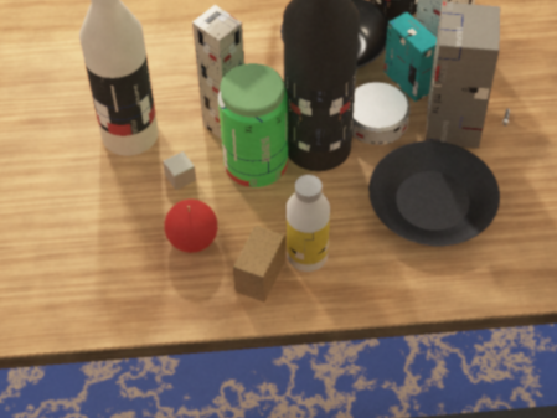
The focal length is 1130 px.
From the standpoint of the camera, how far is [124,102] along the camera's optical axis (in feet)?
4.554

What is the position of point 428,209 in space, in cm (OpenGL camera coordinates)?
(18.8, 0.0, -141.1)

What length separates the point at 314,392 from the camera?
7.573 feet

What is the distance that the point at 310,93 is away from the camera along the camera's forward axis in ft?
4.372

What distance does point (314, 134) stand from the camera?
1393 mm

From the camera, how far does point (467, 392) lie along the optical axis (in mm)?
2304

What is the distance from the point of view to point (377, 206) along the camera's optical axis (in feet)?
4.578

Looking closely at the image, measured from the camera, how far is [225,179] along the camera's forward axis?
4.750 feet

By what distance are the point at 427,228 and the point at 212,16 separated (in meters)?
0.369

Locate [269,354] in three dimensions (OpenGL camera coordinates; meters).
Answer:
(-0.018, -0.304, -2.361)

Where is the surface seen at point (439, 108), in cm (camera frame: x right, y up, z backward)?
(20.3, 12.6, -141.7)

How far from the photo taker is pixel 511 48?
1574mm

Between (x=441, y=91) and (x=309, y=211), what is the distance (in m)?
0.250

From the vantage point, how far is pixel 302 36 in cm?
126.6
